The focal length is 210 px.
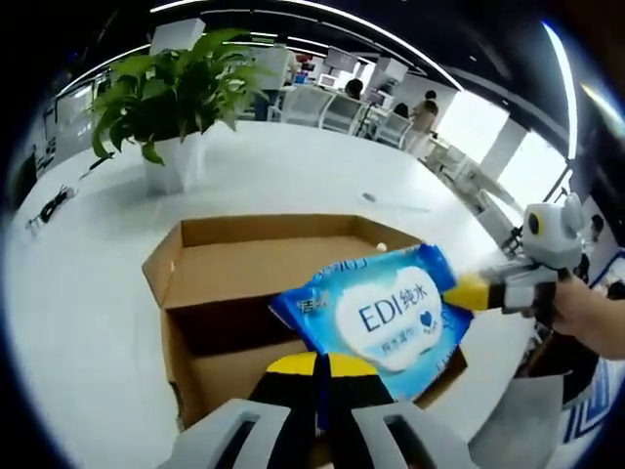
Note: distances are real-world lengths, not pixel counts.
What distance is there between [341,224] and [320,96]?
198.1 centimetres

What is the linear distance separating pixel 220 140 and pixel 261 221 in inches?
18.54

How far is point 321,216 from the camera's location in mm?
339

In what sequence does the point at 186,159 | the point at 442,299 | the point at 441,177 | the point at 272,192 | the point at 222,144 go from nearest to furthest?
the point at 442,299, the point at 186,159, the point at 272,192, the point at 222,144, the point at 441,177

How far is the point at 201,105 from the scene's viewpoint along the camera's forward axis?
0.230 m

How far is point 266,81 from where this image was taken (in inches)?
67.96

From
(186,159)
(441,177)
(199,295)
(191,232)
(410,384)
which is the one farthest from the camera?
(441,177)

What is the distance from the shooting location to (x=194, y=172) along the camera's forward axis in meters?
0.349

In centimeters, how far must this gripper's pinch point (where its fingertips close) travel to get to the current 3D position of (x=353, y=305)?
2.9

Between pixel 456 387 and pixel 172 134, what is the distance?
0.641 meters

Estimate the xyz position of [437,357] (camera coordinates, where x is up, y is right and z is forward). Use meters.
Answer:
(-0.084, 0.094, 0.136)

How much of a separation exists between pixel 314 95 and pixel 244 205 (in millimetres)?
1920

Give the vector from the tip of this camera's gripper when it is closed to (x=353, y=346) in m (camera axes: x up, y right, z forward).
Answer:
(-0.005, 0.021, -0.008)

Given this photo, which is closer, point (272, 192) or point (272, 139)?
point (272, 192)

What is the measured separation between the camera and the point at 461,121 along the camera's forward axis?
3.516 m

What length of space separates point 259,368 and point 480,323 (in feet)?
1.533

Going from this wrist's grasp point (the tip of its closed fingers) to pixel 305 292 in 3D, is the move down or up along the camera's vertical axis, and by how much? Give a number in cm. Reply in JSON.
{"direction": "up", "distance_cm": 2.8}

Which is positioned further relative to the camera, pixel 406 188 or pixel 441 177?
pixel 441 177

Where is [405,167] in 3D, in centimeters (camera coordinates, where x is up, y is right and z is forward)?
(41.3, 39.4, 86.1)

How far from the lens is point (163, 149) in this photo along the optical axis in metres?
0.247

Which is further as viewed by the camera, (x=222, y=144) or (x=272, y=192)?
(x=222, y=144)

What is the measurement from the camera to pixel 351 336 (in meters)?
0.119

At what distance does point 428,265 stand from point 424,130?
11.641 ft

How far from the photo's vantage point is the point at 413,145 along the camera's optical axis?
299.6 centimetres

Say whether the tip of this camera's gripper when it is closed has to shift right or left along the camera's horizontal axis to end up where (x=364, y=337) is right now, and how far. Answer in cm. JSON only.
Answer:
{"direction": "right", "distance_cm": 2.9}

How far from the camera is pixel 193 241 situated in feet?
0.839

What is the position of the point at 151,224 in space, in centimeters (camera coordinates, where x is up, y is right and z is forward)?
(5.5, -30.8, 27.4)
